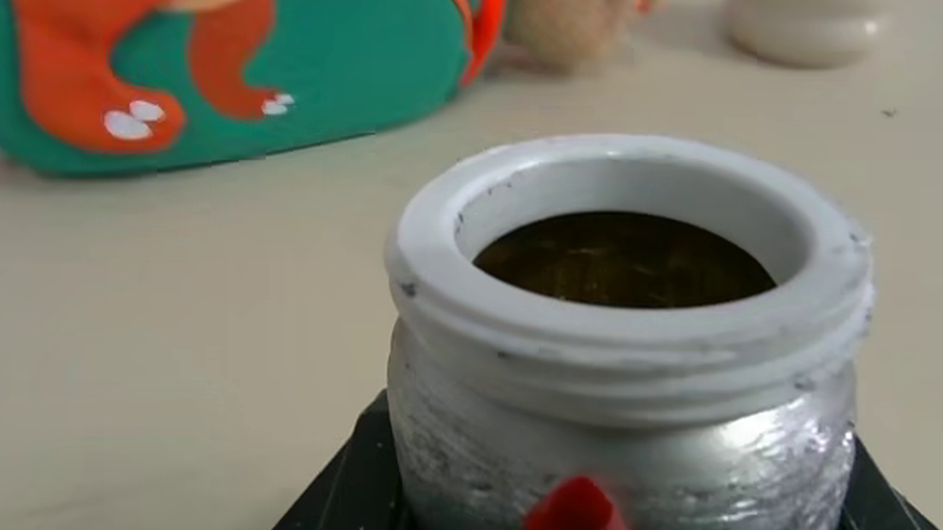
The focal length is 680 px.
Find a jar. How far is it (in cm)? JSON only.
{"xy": [706, 411], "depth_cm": 5.3}
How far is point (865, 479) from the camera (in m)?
0.07
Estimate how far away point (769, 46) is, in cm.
40.2
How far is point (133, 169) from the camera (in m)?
0.28
